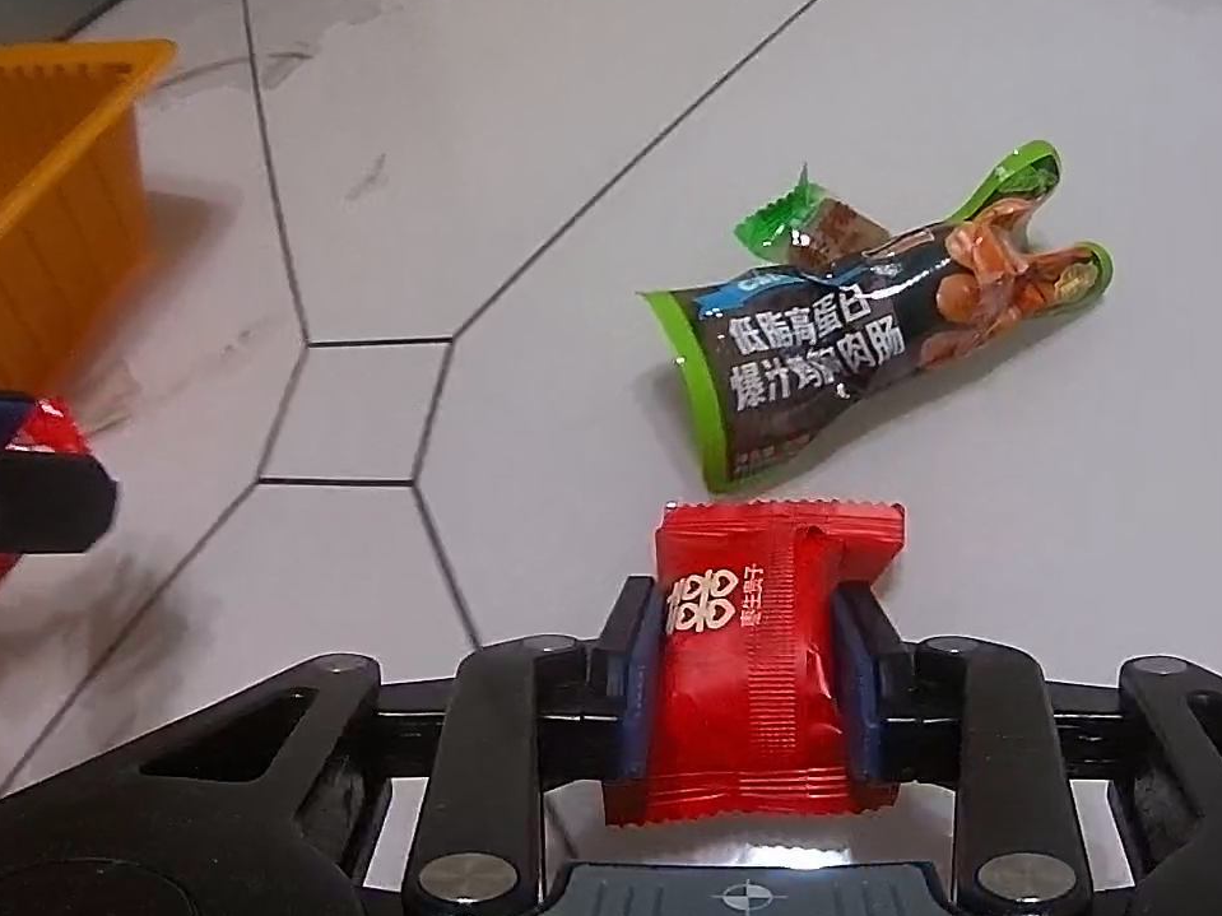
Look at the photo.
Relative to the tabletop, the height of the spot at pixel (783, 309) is 32 mm.
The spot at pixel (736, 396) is 27 mm above the tabletop.
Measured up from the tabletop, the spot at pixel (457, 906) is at 112 mm.
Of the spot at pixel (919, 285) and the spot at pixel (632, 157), the spot at pixel (632, 157) is lower.
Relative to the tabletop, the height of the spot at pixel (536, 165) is 0 mm.
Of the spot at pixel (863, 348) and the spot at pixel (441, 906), the spot at pixel (863, 348) is lower.
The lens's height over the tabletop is 175 mm.
